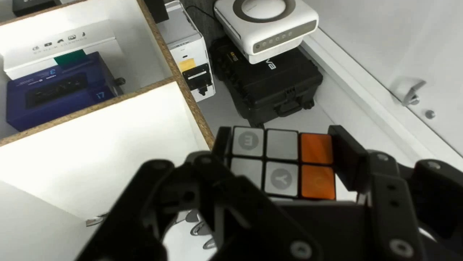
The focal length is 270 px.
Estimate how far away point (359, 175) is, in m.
0.13
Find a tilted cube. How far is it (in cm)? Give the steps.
Position in the image: (282, 163)
Edges: (230, 160), (332, 167)
Size in pixels = √((332 - 230)² + (167 - 160)²) = 102 px
True size ≈ 5.8 cm
Depth = focal length × true size / size in pixels = 270 × 5.8 / 102 = 15.4 cm
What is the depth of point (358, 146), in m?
0.14
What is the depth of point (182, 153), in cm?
51.0
